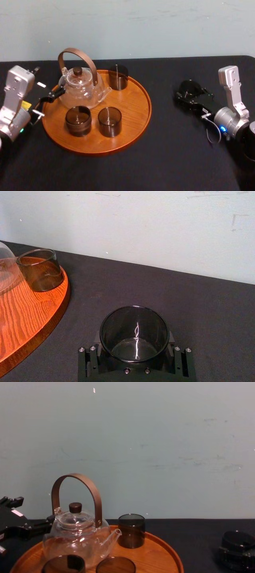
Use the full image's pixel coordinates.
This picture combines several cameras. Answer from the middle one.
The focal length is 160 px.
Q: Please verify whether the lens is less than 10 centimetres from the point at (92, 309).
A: Nope.
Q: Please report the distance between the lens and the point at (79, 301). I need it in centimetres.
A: Approximately 27.2 centimetres.
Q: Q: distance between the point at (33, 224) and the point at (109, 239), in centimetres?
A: Approximately 25.6 centimetres.
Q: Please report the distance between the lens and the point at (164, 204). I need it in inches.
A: Approximately 11.2 inches.
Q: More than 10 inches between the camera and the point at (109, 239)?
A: Yep.
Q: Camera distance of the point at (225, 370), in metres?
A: Approximately 0.169 metres.
